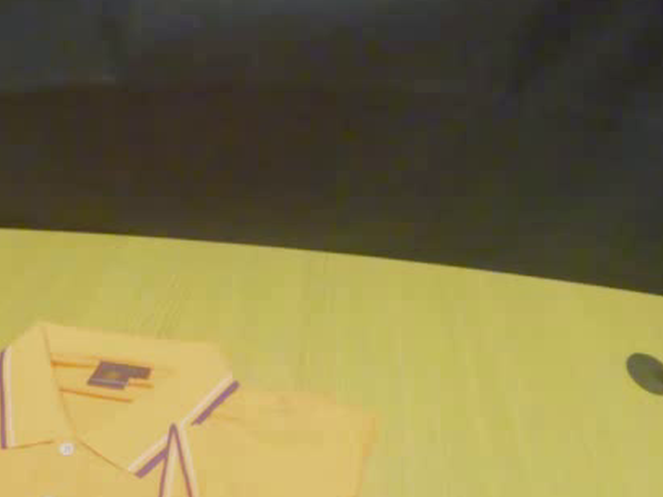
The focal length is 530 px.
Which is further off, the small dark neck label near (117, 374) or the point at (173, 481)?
The small dark neck label near (117, 374), by depth.
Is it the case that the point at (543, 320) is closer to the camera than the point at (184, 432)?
No
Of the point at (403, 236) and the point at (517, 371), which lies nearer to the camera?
That's the point at (517, 371).
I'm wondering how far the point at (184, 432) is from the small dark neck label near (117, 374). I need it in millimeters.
Around 80mm, point to point.
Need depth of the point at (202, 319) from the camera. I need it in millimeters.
It's 420mm away.
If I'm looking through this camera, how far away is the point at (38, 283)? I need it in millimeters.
The camera is 438mm from the point at (38, 283).
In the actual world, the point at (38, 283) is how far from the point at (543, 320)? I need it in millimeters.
Somewhere around 489mm.
